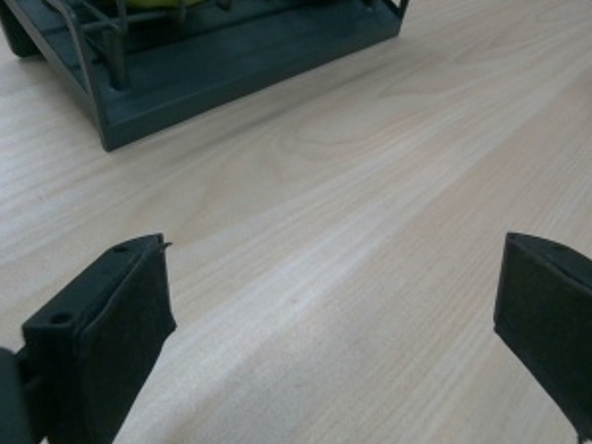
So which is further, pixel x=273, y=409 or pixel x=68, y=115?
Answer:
pixel x=68, y=115
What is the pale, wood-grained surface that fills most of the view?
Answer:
A tabletop or similar surface
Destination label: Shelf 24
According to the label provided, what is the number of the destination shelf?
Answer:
The destination shelf is number 24.
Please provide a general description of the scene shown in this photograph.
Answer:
The photograph shows a light wooden surface with visible grain, viewed from above at an angle. A dark rack with a wire frame stands near the upper left, and something yellow-green is partly visible inside it. Two dark gripper fingers extend into view from the lower left and right edges.
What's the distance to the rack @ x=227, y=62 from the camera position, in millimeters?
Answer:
approx. 224 millimeters
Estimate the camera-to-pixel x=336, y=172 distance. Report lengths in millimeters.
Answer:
approx. 205 millimeters
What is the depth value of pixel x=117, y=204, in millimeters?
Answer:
approx. 172 millimeters
